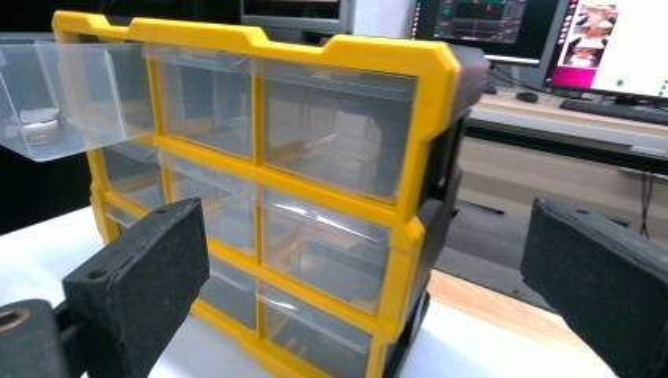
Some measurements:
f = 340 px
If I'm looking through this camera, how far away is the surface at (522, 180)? 1374 mm.
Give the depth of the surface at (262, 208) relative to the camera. 281 mm.
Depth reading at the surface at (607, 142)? 1046 mm.
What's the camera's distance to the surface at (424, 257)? 256 mm.
